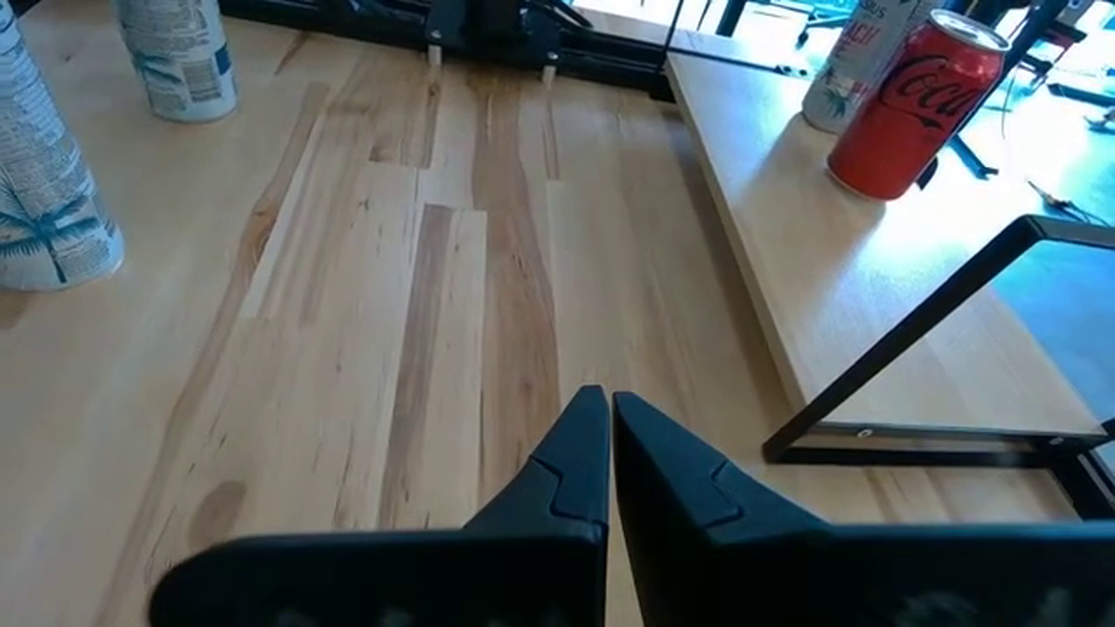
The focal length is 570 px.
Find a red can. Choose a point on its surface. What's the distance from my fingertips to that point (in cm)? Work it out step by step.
Where the fingertips would meet: pixel (624, 412), depth ≈ 10.9 cm
Red can: pixel (943, 75), depth ≈ 38.2 cm
Forward = object depth - fingertip depth = 38.2 - 10.9 = 27.3 cm
Right of the fingertips ≈ 24.4 cm
Down from the fingertips ≈ -18.2 cm
Total distance = √(forward² + right² + down²) = √(27.3² + 24.4² + (-18.2)²) = 40.9 cm
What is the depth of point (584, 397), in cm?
9.9
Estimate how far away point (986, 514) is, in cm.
32.7
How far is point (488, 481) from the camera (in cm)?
27.4
